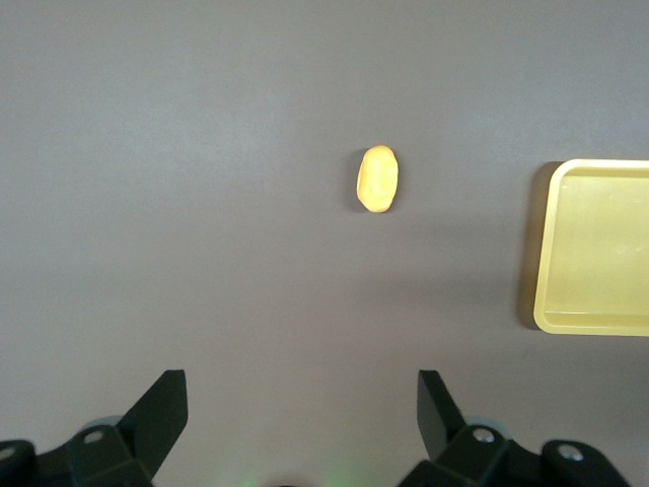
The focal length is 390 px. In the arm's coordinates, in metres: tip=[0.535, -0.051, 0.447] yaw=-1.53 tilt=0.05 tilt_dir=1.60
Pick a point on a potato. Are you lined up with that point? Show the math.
Potato: pixel (377, 181)
Going straight down, the gripper lands at: (337, 262)
Error right in the picture ≈ 0.059 m
Error up in the picture ≈ 0.118 m
Picture right, in the arm's axes = (cos(yaw), sin(yaw)) = (cos(-1.53), sin(-1.53)) = (0.041, -0.999)
Picture up, in the arm's axes = (-sin(yaw), cos(yaw)) = (0.999, 0.041)
Move = error right × picture right + error up × picture up = 0.059 × (0.041, -0.999) + 0.118 × (0.999, 0.041) = (0.120, -0.054) m
Target = tip + move = (0.535, -0.051) + (0.120, -0.054) = (0.655, -0.105) m
Length of the move = √(0.120² + (-0.054)²) = 0.132 m
Lined up (within 0.02 m)? 0.132 ≥ 0.02, so no
